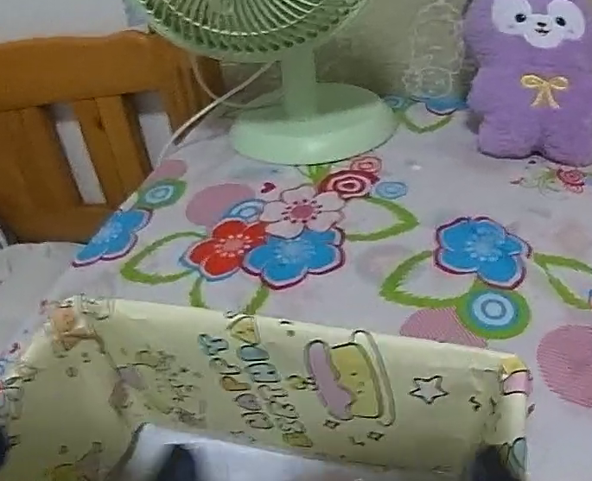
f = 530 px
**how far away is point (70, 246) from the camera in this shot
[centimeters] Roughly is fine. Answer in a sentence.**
The camera is separated from point (70, 246) by 59 centimeters.

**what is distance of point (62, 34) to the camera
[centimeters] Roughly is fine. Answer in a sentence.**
Looking through the camera, point (62, 34) is about 67 centimeters away.

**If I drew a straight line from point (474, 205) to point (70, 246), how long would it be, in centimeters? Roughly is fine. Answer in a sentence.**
A string stretched from point (474, 205) to point (70, 246) would measure 45 centimeters.

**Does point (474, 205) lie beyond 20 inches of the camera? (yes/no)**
No.

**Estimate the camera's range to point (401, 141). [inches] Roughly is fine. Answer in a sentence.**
Measured from the camera, point (401, 141) is 20 inches away.

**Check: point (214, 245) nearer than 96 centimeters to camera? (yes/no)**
Yes.

